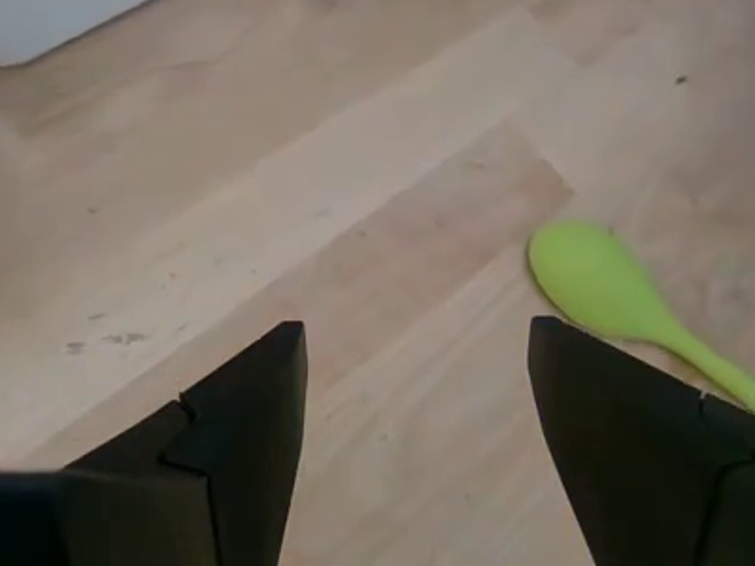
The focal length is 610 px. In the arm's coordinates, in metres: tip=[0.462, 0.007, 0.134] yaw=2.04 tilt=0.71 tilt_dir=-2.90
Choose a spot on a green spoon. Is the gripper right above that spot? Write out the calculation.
Green spoon: at (616, 291)
Going straight down, the gripper lands at: (318, 398)
Offset right in the picture ≈ 0.127 m
Offset up in the picture ≈ 0.045 m
Picture right, in the arm's axes = (cos(yaw), sin(yaw)) = (cos(2.04), sin(2.04)) = (-0.452, 0.892)
Picture up, in the arm's axes = (-sin(yaw), cos(yaw)) = (-0.892, -0.452)
Move = offset right × picture right + offset up × picture up = 0.127 × (-0.452, 0.892) + 0.045 × (-0.892, -0.452) = (-0.098, 0.093) m
Goal = tip + move = (0.462, 0.007) + (-0.098, 0.093) = (0.364, 0.100) m
Length of the move = √((-0.098)² + 0.093²) = 0.135 m
Lined up (within 0.02 m)? 0.135 ≥ 0.02, so no
